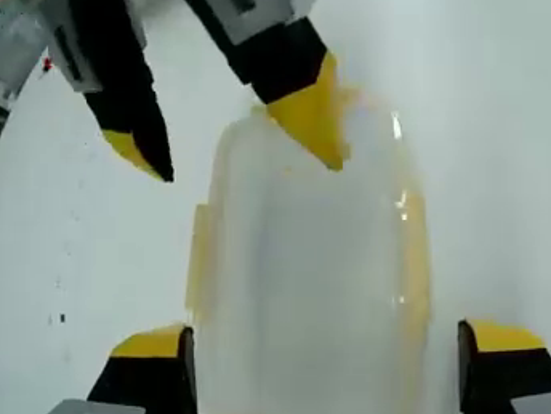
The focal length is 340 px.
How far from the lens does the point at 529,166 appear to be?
17.7 centimetres

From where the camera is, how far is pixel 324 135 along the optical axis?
113 mm

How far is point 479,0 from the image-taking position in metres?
0.232

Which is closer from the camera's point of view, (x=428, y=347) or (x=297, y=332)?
(x=428, y=347)

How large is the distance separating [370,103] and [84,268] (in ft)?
1.062

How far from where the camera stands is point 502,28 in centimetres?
21.4

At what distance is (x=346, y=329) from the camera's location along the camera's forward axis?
0.650ft

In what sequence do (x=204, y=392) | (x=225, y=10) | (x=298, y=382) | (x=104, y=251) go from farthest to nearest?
(x=104, y=251), (x=204, y=392), (x=298, y=382), (x=225, y=10)

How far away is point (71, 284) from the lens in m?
0.322

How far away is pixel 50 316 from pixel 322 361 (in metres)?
0.325

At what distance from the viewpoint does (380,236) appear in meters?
0.209

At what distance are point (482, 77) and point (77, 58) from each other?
0.860ft

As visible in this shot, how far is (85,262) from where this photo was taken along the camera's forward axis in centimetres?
32.1

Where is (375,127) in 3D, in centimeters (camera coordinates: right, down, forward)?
(7.2, -5.7, 23.5)

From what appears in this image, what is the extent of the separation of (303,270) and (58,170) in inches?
15.55

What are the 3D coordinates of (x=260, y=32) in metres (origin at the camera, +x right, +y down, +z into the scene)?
(-0.005, -0.047, 0.085)

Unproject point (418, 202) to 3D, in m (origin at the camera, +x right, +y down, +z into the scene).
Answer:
(0.091, -0.001, 0.204)

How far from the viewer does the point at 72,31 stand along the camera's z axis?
10.4 cm

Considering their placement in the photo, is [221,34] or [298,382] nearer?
[221,34]

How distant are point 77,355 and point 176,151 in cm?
23.9

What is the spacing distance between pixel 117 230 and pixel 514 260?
1.091 feet

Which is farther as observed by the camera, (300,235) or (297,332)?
(300,235)

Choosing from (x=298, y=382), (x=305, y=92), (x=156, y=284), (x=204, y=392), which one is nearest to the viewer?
(x=305, y=92)
